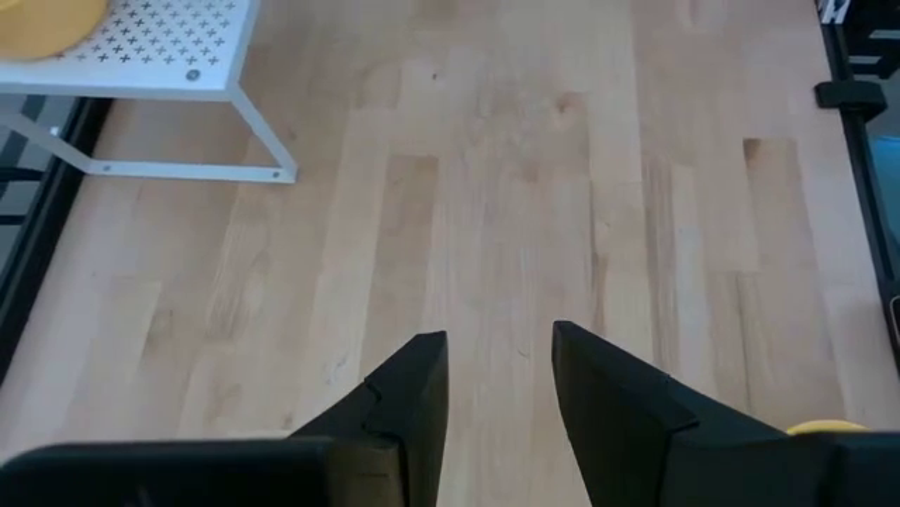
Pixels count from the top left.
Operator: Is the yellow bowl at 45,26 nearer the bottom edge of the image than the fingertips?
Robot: No.
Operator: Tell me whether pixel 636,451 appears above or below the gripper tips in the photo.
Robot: In the photo, pixel 636,451 is below the gripper tips.
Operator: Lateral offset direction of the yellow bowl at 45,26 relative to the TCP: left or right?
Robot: Going by the photo, left.
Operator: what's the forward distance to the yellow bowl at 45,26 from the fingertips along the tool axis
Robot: Still 8.9 in.
